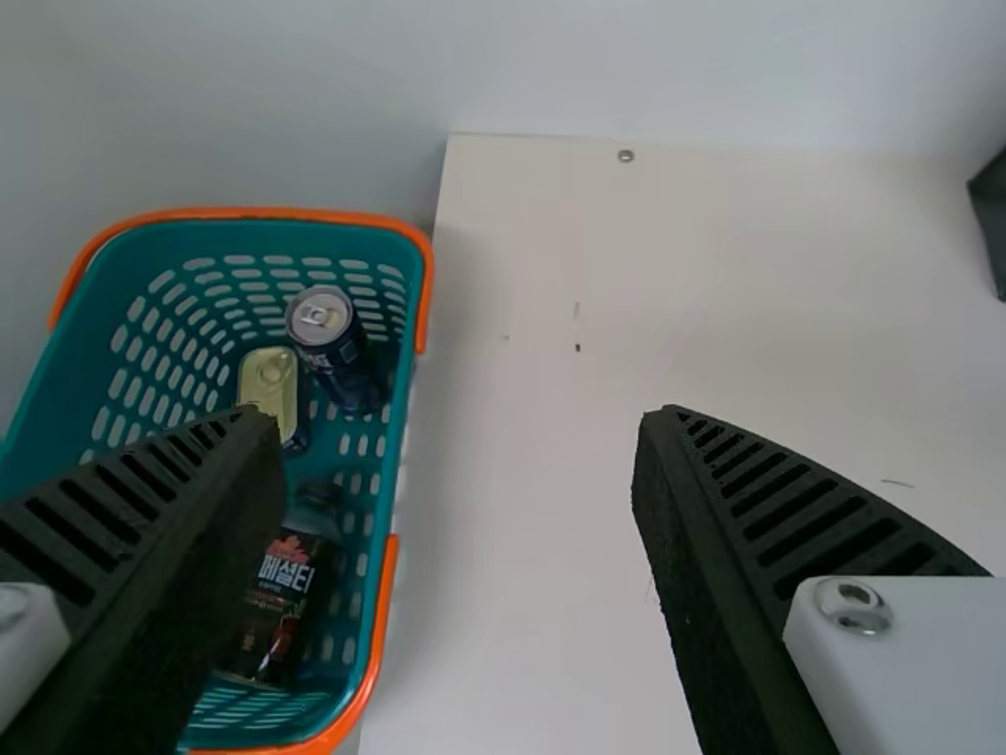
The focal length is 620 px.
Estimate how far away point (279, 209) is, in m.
0.50
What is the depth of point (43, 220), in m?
0.56
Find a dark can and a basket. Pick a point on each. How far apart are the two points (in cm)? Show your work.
Dark can: pixel (326, 331), depth ≈ 48.3 cm
Basket: pixel (154, 321), depth ≈ 51.8 cm
Difference in the image plane ≈ 15.7 cm
Depth difference = 51.8 − 48.3 = 3.5 cm
Total distance = √(difference in the image plane² + depth difference²) = √(15.7² + 3.5²) = 16.1 cm
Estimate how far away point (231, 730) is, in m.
0.37
